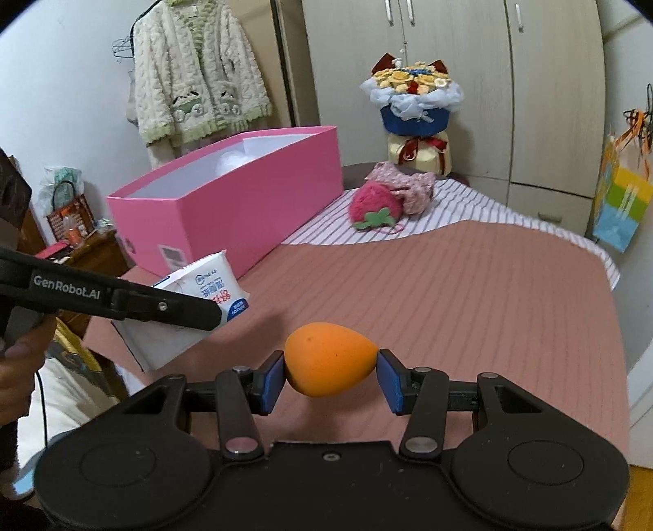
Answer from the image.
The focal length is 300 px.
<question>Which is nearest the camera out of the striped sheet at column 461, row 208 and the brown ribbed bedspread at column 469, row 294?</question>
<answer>Between the striped sheet at column 461, row 208 and the brown ribbed bedspread at column 469, row 294, the one closer to the camera is the brown ribbed bedspread.</answer>
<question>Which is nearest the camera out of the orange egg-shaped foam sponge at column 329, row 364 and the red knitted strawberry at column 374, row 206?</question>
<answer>Between the orange egg-shaped foam sponge at column 329, row 364 and the red knitted strawberry at column 374, row 206, the one closer to the camera is the orange egg-shaped foam sponge.</answer>
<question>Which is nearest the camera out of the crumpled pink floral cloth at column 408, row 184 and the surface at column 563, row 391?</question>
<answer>Between the crumpled pink floral cloth at column 408, row 184 and the surface at column 563, row 391, the one closer to the camera is the surface at column 563, row 391.</answer>
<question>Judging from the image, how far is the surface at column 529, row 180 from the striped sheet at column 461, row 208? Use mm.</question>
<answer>distance from the surface at column 529, row 180 to the striped sheet at column 461, row 208 is roughly 720 mm</answer>
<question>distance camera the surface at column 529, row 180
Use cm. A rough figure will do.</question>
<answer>The distance between the lens and the surface at column 529, row 180 is 84 cm.</answer>
